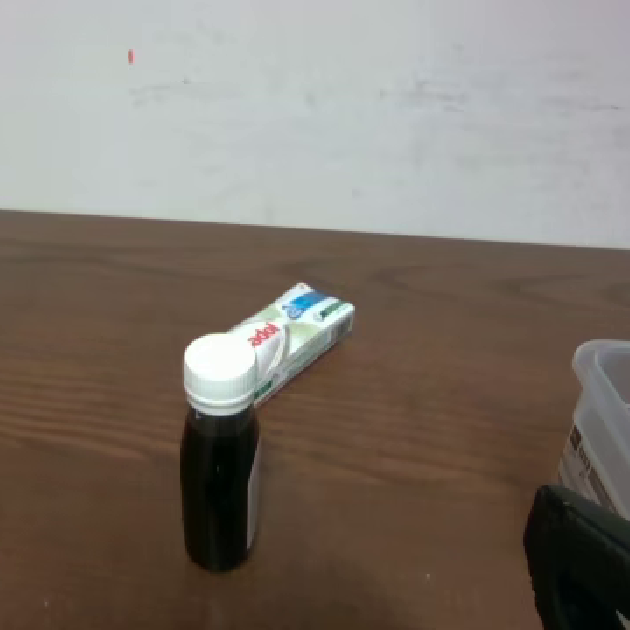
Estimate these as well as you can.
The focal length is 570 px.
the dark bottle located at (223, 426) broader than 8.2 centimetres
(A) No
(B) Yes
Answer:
(A)
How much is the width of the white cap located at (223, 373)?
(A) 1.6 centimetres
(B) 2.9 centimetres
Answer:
(B)
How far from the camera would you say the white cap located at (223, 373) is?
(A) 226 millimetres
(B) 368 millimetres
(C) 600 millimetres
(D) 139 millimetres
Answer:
(A)
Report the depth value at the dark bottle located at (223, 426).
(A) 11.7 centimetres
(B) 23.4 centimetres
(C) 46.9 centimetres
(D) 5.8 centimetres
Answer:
(B)
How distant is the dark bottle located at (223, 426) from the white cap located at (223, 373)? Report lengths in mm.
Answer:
23 millimetres
